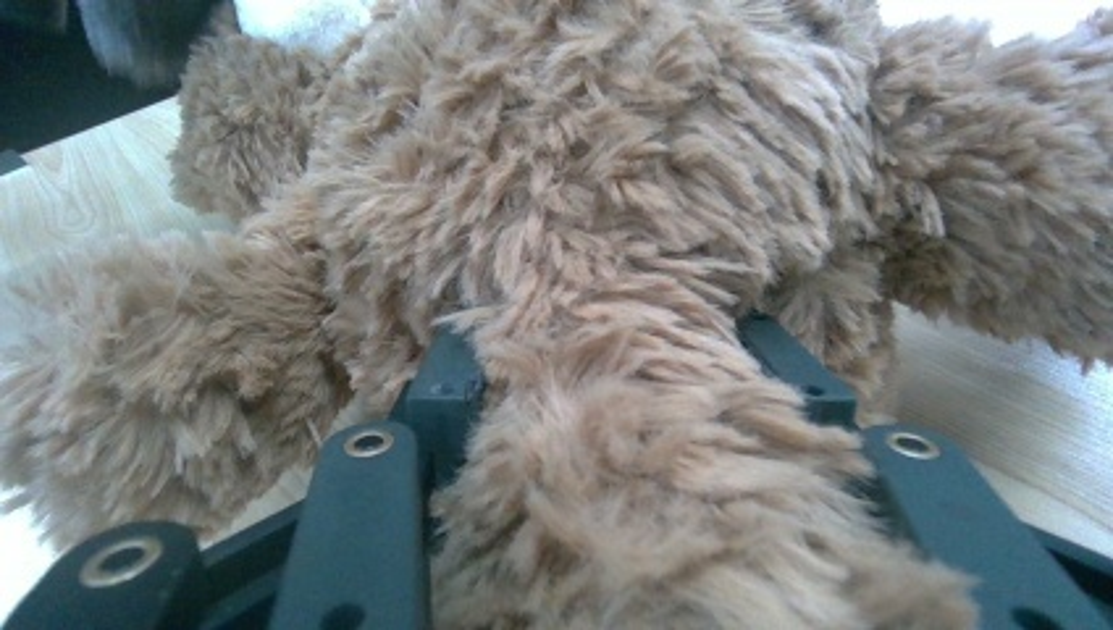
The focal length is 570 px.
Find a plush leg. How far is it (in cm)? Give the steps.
Pixel: (996, 114)
Edge pixels: (993, 48), (993, 334)
Size in the image = 334 - 48 = 286 px
True size ≈ 4.9 cm
Distance = focal length * true size / size in the image = 570 * 4.9 / 286 = 9.8 cm
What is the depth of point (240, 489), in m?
0.100
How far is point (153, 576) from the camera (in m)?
0.053
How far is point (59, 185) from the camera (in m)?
0.372
